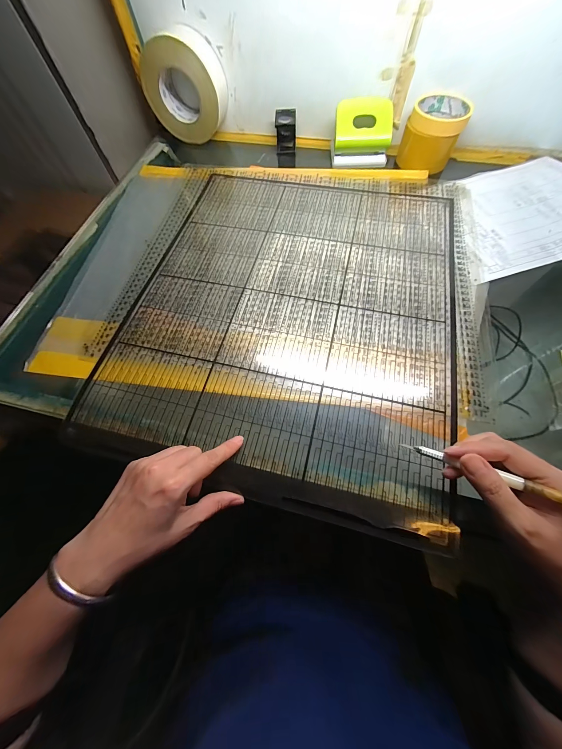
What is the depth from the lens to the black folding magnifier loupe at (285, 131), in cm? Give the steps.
Opposite edges: (285, 108), (285, 153)
Real span across the view ≈ 9.0 cm
Span in pixels = 153 - 108 = 45 px
Focal length ≈ 260 px
Distance from the camera = focal length · real span / span in pixels = 260 · 9.0 / 45 = 52.0 cm
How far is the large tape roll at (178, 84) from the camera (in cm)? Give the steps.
Opposite edges: (183, 25), (184, 143)
Real span across the view ≈ 22.7 cm
Span in pixels = √((184 - 183)² + (143 - 25)²) = 118 px
Distance from the camera = focal length · real span / span in pixels = 260 · 22.7 / 118 = 50.0 cm
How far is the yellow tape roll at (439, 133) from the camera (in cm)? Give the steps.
Opposite edges: (449, 94), (414, 169)
Real span across the view ≈ 14.8 cm
Span in pixels = √((449 - 414)² + (169 - 94)²) = 83 px
Distance from the camera = focal length · real span / span in pixels = 260 · 14.8 / 83 = 46.4 cm
